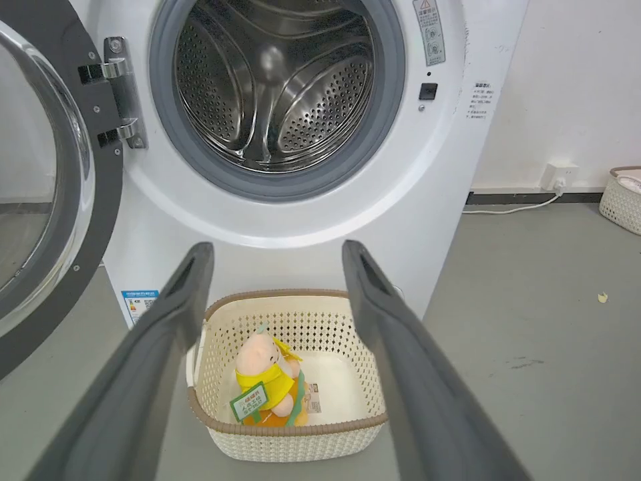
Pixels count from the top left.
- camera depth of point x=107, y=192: 38 cm.
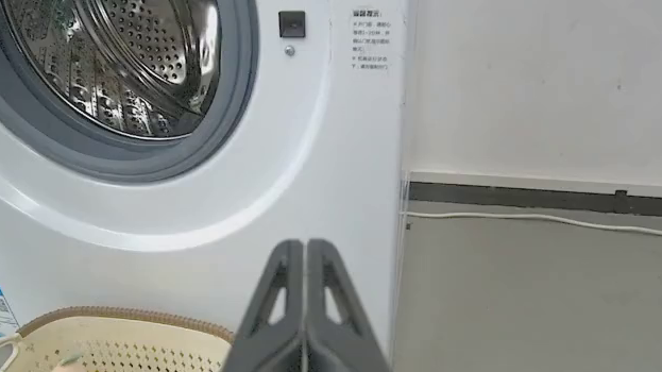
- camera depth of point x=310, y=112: 48 cm.
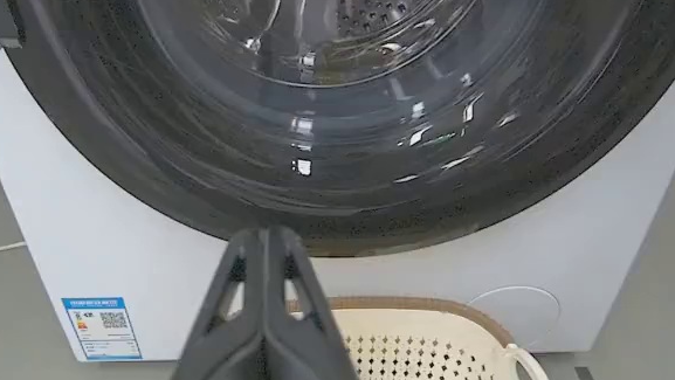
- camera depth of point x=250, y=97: 49 cm.
